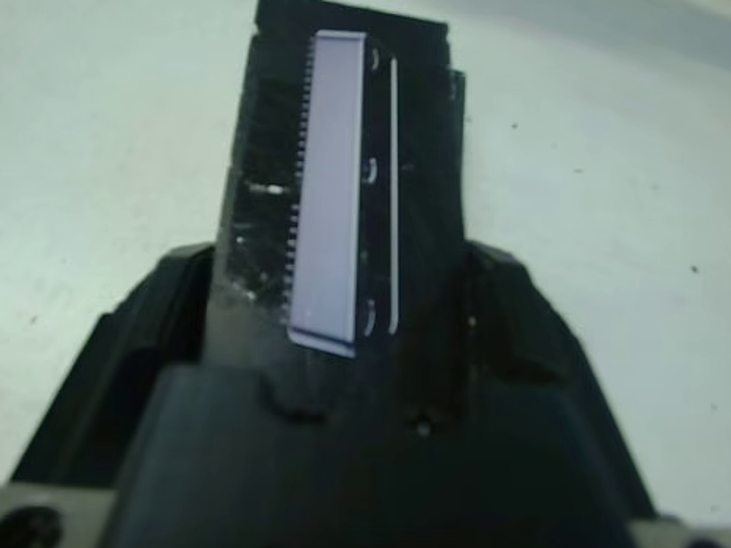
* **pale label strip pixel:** (334, 188)
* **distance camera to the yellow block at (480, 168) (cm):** Not in frame.
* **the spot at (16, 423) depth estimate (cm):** 10.6
